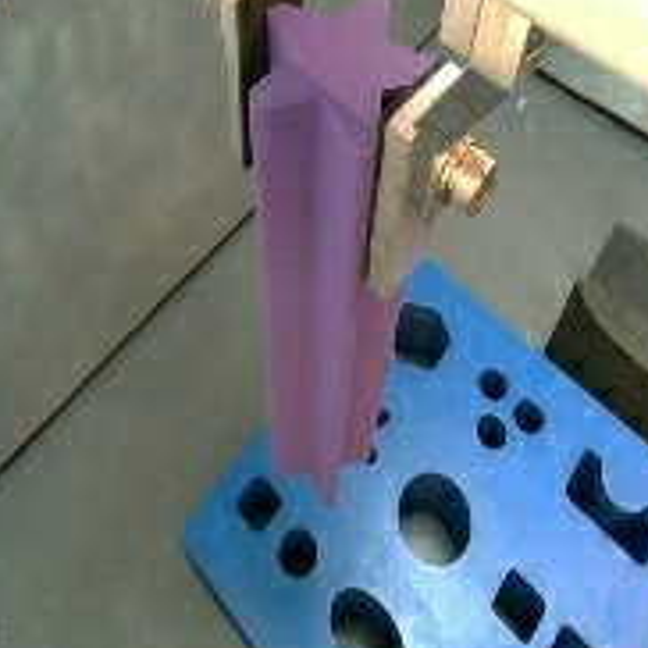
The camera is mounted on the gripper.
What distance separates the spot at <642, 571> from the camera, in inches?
12.7in from the camera.
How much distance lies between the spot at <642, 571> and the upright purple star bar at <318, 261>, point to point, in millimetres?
About 273mm.
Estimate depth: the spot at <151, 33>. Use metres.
I'd say 0.436m.
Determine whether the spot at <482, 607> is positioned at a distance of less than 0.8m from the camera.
yes
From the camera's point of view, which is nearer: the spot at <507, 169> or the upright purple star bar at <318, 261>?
That would be the upright purple star bar at <318, 261>.
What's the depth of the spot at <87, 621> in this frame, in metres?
About 0.352m.
